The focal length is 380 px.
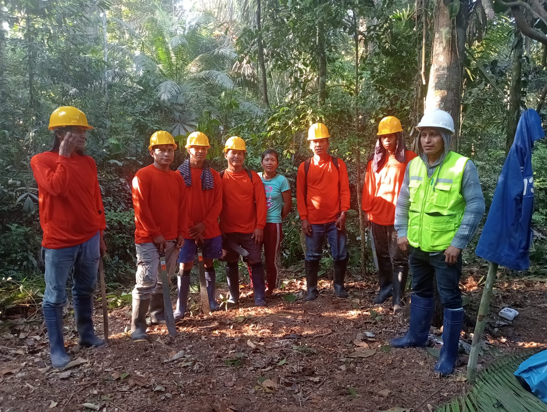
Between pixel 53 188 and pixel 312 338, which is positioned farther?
pixel 312 338

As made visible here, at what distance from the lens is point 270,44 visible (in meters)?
5.96

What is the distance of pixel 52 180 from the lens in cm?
312

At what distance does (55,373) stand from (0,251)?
424cm

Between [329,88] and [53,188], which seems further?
[329,88]

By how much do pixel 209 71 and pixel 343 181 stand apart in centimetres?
1106

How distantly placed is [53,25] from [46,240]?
721cm

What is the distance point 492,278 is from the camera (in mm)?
2914

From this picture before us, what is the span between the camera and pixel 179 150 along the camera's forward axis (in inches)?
425

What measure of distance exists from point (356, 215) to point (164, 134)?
13.6 feet

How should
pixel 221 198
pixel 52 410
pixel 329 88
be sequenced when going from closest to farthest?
pixel 52 410 → pixel 221 198 → pixel 329 88

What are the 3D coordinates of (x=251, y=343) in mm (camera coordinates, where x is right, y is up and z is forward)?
(-218, -1383, 3826)

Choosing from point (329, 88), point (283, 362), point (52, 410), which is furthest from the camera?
point (329, 88)

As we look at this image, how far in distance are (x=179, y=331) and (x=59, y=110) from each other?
247cm

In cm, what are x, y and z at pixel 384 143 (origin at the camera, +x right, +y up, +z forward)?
(129, 72, 441)

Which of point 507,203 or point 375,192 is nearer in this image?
point 507,203

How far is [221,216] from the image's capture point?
4.75m

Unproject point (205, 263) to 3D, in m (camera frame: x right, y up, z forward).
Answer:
(-0.83, -0.71, 4.67)

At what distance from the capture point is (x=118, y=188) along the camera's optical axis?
9.44 meters

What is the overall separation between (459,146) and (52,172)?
4.32 metres

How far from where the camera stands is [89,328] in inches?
146

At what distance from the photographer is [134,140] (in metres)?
10.2

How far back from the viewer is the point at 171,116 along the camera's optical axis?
1170 cm
